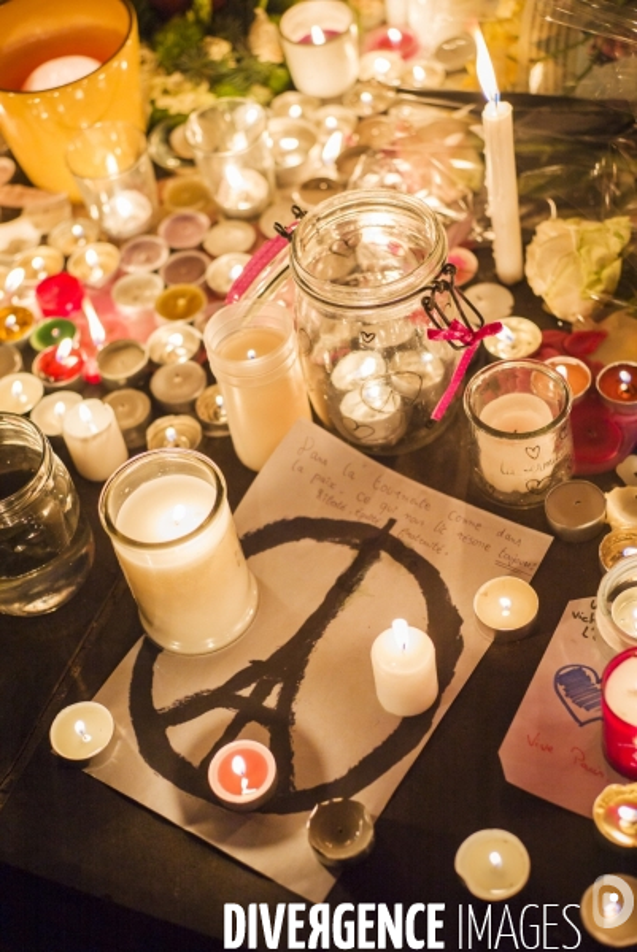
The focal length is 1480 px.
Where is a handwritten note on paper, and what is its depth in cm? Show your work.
Position in the image: (313, 651)
Edge pixels: (185, 827), (428, 489)
Apparent size = √((428 - 185)² + (827 - 489)²) = 416 px
Actual size ≈ 25.4 cm
Distance from the camera = focal length · actual size / apparent size = 1480 · 25.4 / 416 = 90.4 cm
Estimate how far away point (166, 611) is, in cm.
88.5
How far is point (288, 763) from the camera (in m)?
0.860
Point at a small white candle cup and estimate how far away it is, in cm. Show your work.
Position in the image: (180, 549)
Edge pixels: (145, 452), (215, 649)
Apparent size = √((215 - 145)² + (649 - 452)²) = 209 px
Actual size ≈ 12.5 cm
Distance from the camera = focal length · actual size / apparent size = 1480 · 12.5 / 209 = 88.5 cm
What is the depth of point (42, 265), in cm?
115.7
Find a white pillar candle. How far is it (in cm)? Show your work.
Position in the image: (501, 173)
Edge pixels: (478, 30), (513, 281)
Apparent size = √((513 - 478)² + (281 - 30)²) = 253 px
Actual size ≈ 17.1 cm
Distance from the camera = focal length · actual size / apparent size = 1480 · 17.1 / 253 = 100.0 cm
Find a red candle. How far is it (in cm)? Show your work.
Position in the image: (243, 775)
Edge pixels: (232, 808), (253, 741)
Apparent size = √((253 - 232)² + (808 - 741)²) = 70 px
Actual size ≈ 4.0 cm
Distance from the camera = focal length · actual size / apparent size = 1480 · 4.0 / 70 = 84.6 cm
